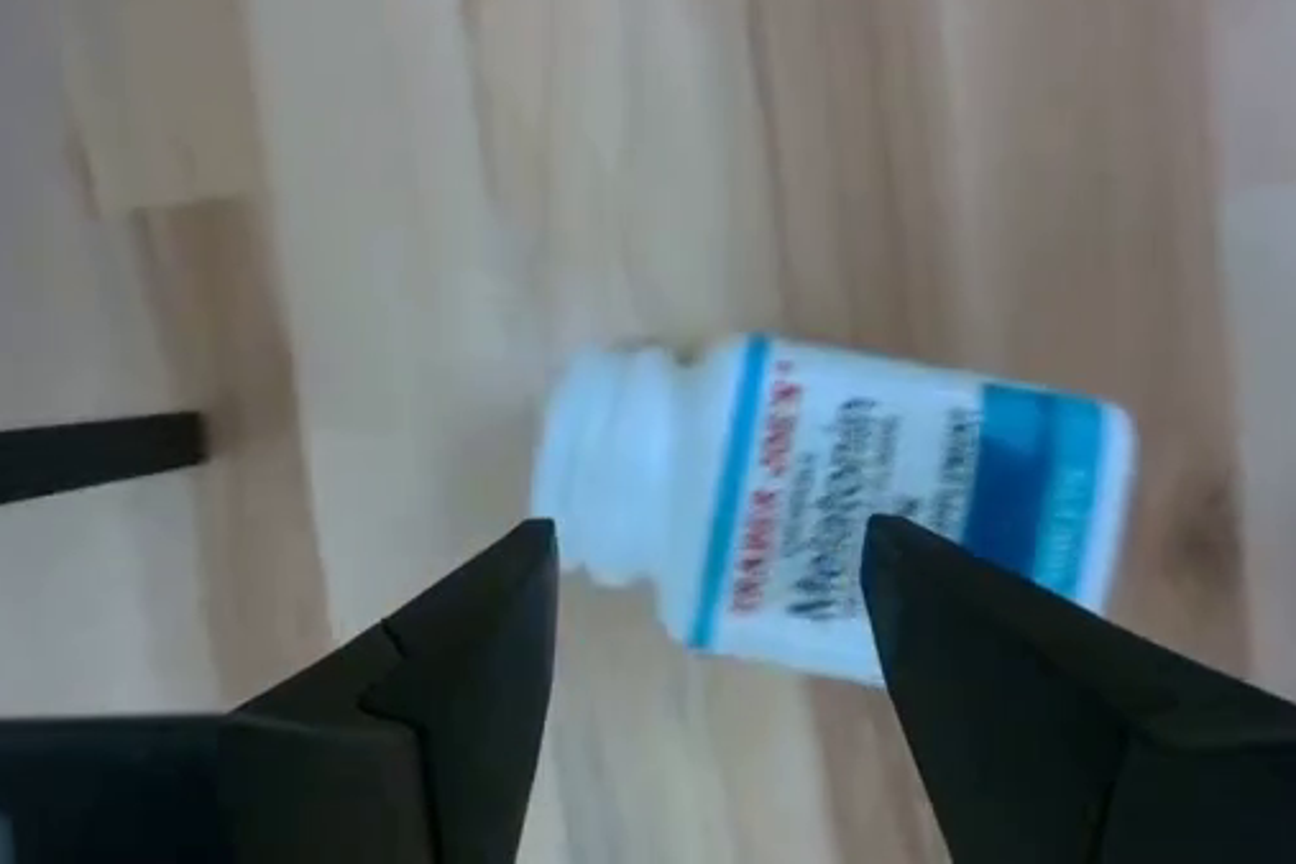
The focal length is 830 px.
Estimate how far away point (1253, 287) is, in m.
0.145
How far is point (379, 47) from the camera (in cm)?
16.1
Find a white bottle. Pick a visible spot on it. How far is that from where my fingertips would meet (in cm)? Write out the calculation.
Where the fingertips would meet: pixel (711, 558), depth: about 11.0 cm
White bottle: pixel (724, 458), depth: about 13.0 cm
Ahead = object depth - fingertip depth = 13.0 - 11.0 = 2.0 cm
Right of the fingertips: about 0.4 cm
Down from the fingertips: about -1.2 cm
Total distance = sqrt(ahead^2 + right^2 + down^2) = sqrt(2.0^2 + 0.4^2 + (-1.2)^2) = 2.4 cm
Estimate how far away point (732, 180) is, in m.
0.155
